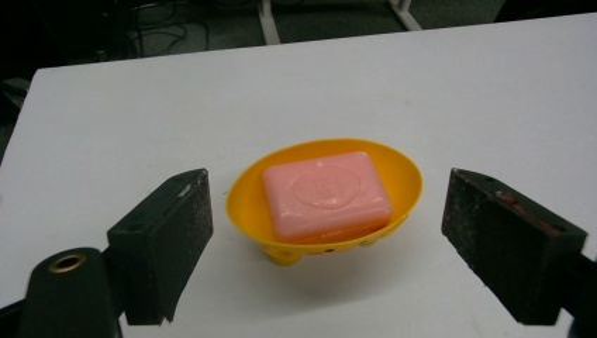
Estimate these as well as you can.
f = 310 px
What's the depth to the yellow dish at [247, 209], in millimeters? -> 197 mm.
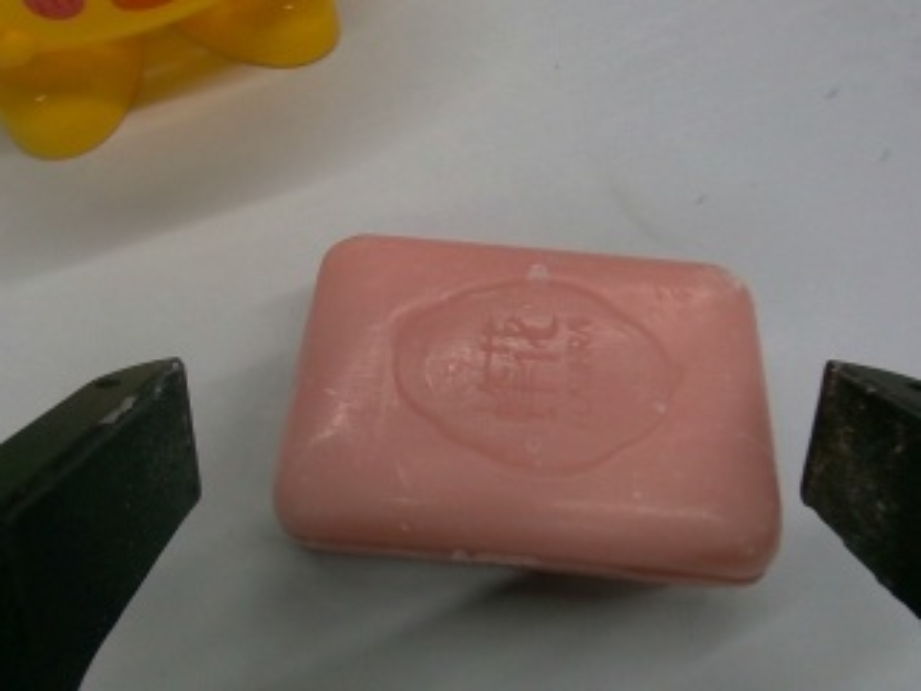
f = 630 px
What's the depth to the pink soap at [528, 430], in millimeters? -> 92 mm.
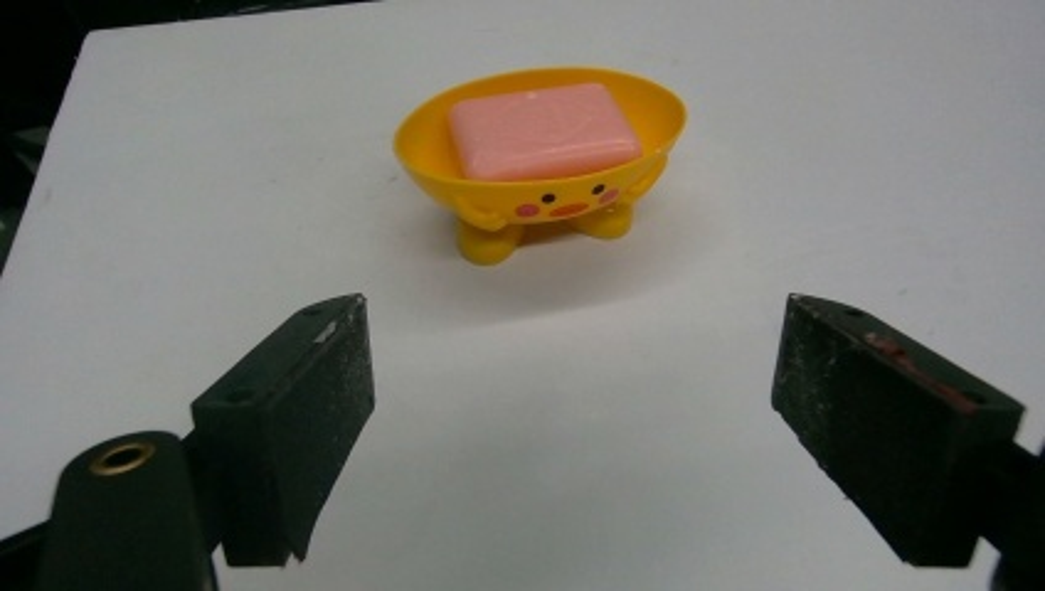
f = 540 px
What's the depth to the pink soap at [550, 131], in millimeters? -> 223 mm.
